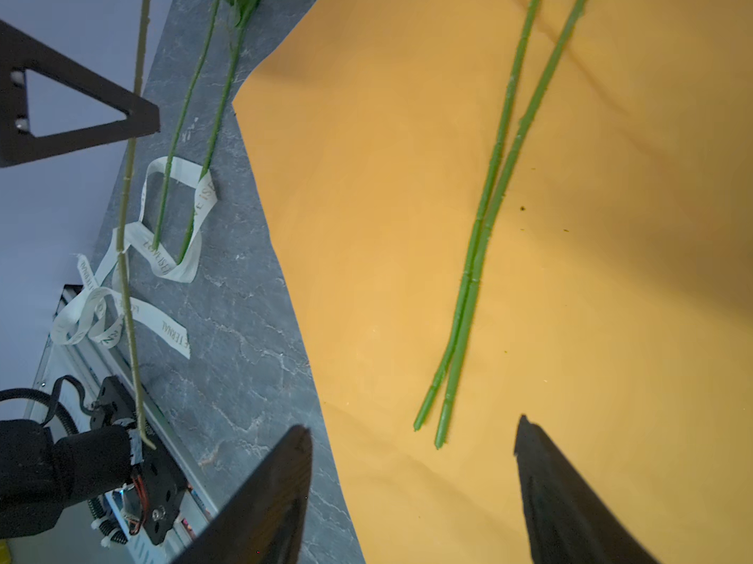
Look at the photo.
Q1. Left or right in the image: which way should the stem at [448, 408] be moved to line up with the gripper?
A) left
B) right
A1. A

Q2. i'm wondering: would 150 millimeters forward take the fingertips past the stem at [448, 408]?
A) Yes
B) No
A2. A

